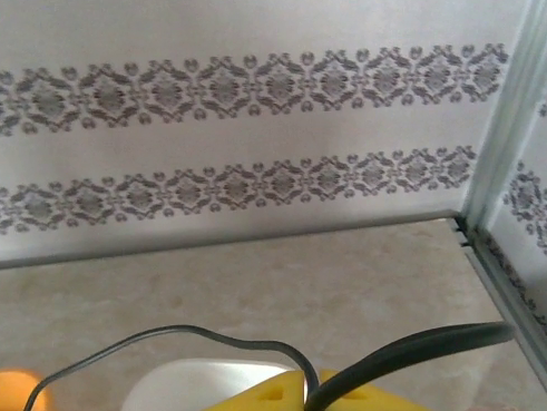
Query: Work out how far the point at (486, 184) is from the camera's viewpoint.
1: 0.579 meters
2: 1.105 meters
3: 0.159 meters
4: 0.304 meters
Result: 1: 0.579 meters
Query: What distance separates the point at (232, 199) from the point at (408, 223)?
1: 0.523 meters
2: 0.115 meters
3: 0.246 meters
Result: 3: 0.246 meters
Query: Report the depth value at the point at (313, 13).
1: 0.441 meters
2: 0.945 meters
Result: 1: 0.441 meters
